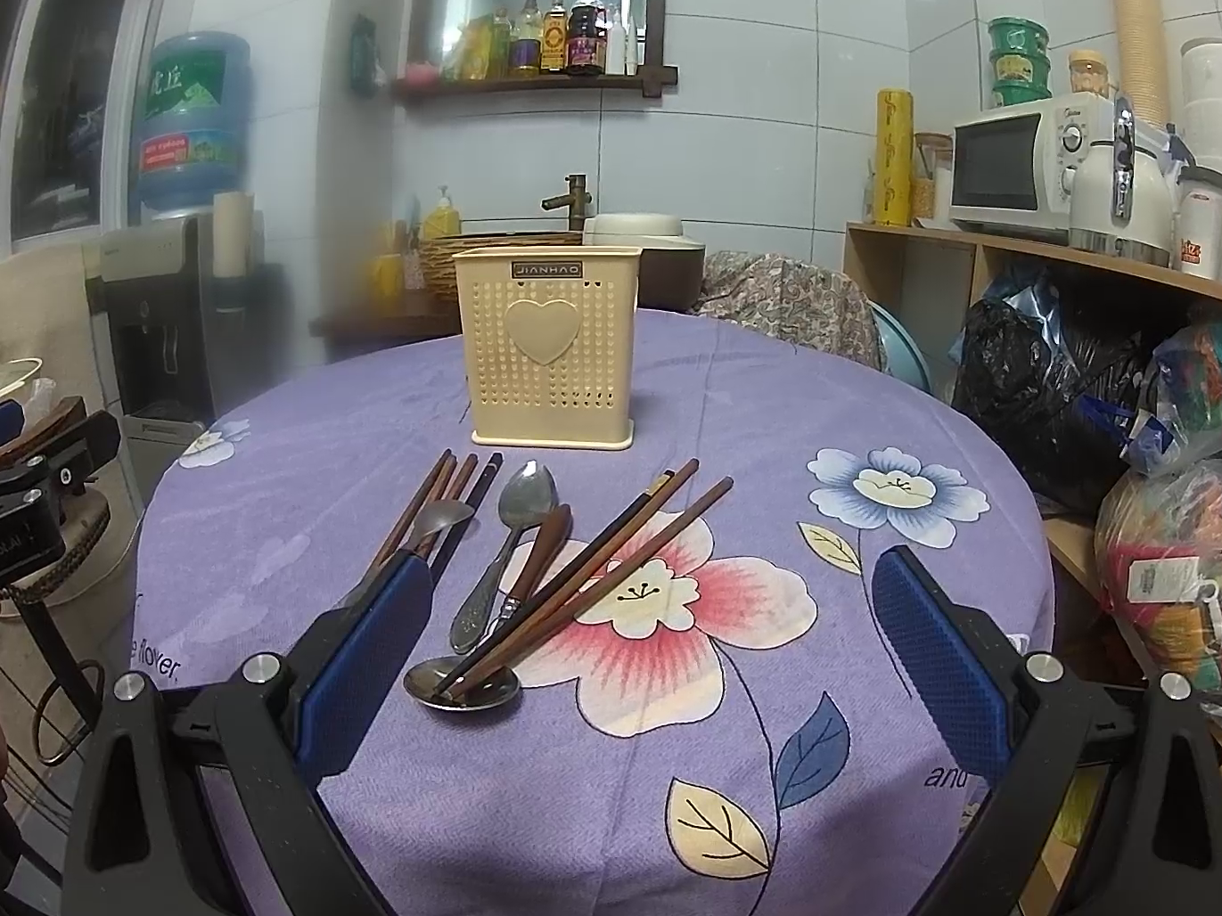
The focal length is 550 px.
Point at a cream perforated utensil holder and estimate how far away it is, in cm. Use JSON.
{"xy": [547, 317], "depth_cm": 39.5}
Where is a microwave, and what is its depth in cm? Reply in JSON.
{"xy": [1017, 156], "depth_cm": 77.5}
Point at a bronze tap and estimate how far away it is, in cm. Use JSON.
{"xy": [577, 200], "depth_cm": 129.8}
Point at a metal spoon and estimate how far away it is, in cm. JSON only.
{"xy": [527, 498], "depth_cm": 32.8}
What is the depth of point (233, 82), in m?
0.76
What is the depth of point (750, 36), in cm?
124.7
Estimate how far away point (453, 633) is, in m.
0.23
